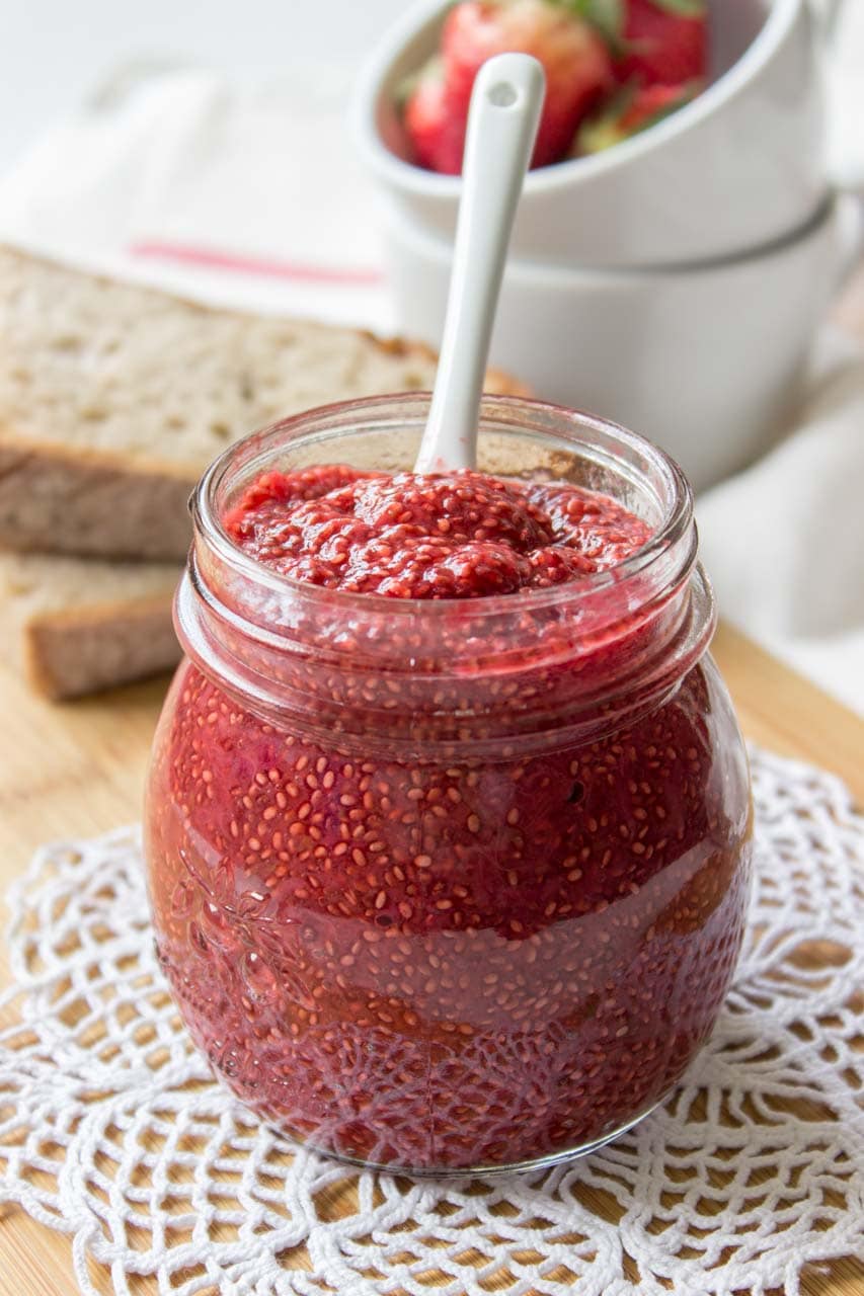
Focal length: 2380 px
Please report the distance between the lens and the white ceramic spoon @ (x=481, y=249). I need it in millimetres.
368
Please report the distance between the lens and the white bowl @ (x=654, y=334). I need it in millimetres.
511
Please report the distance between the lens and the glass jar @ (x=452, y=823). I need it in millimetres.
318
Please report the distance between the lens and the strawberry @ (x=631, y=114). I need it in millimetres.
522
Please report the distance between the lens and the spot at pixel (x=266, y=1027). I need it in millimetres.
335
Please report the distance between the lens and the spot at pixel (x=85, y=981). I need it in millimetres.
386
